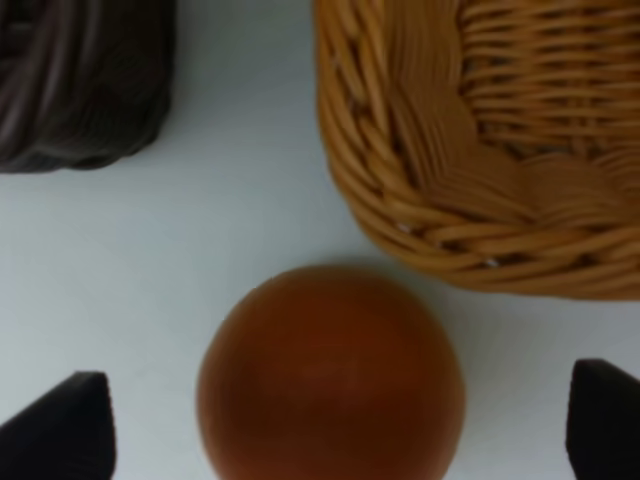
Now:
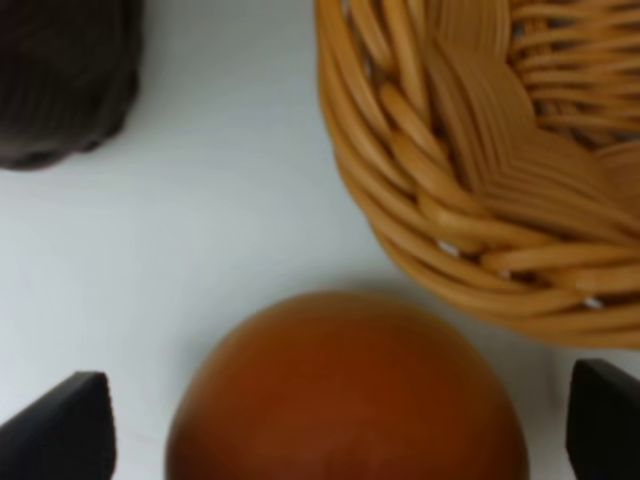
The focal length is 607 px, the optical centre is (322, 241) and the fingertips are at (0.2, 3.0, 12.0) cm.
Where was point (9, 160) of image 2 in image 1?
[76, 162]
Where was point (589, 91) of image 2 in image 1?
[519, 114]
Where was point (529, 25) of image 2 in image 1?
[476, 62]
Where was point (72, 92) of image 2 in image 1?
[129, 110]
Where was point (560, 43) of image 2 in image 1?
[499, 76]
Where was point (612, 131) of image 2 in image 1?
[537, 145]
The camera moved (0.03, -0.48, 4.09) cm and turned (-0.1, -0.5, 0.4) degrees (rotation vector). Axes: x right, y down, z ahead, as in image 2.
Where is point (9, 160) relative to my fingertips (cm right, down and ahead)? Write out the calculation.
In image 1: (76, 162)
Lens distortion: small
Corrected for the turn = (76, 162) rotated by (0.1, 0.5, -0.4) degrees = (82, 163)
Disparity in x = 82 − 9 = 73 px
Pixels from centre = 82 − 322 = -240 px
Depth = (focal length × move right − pixels from centre × move ahead) ÷ disparity = (607 × 0.03 − (-240) × 4.09) ÷ 73 = (18.21 − (-981.6)) ÷ 73 = 999.81 ÷ 73 = 13.7 cm
Right of the camera = (x − centre x) × depth ÷ focal length = (9 − 322) × 13.7 ÷ 607 = -7.1 cm
Down from the camera = (y − centre y) × depth ÷ focal length = (160 − 241) × 13.7 ÷ 607 = -1.8 cm
From the fingertips = (right, down, depth) − fingertips = (-7.1, -1.8, 13.7) − (0.2, 3.0, 12.0) = (-7.3, -4.8, 1.7) cm
Between the fingers? no
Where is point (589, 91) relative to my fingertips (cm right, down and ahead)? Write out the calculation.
In image 1: (519, 114)
Lens distortion: small
Corrected for the turn = (519, 114) rotated by (0.1, 0.5, -0.4) degrees = (524, 111)
Disparity in x = 524 − 589 = -65 px
Pixels from centre = 524 − 322 = 202 px
Depth = (focal length × move right − pixels from centre × move ahead) ÷ disparity = (607 × 0.03 − 202 × 4.09) ÷ (-65) = (18.21 − 826.18) ÷ (-65) = -807.97 ÷ (-65) = 12.4 cm
Right of the camera = (x − centre x) × depth ÷ focal length = (589 − 322) × 12.4 ÷ 607 = 5.5 cm
Down from the camera = (y − centre y) × depth ÷ focal length = (91 − 241) × 12.4 ÷ 607 = -3.1 cm
From the fingertips = (right, down, depth) − fingertips = (5.5, -3.1, 12.4) − (0.2, 3.0, 12.0) = (5.3, -6.1, 0.4) cm
Between the fingers? no
